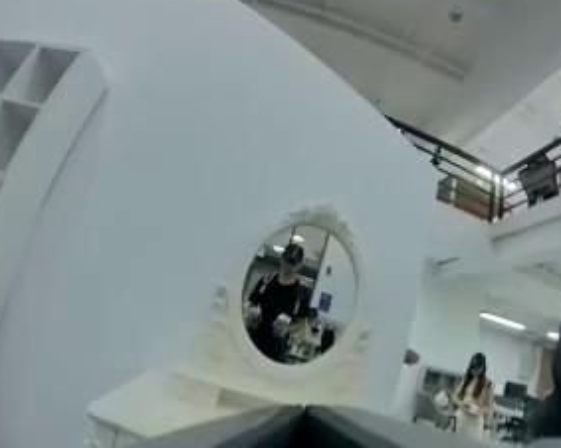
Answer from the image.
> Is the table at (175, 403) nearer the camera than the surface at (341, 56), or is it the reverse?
the table at (175, 403)
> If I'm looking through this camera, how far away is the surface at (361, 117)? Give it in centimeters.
142.0 cm
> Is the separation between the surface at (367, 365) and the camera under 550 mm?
no
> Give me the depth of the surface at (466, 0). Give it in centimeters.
354.7 cm
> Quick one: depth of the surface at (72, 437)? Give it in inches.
34.1 in
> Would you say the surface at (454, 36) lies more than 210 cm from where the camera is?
yes
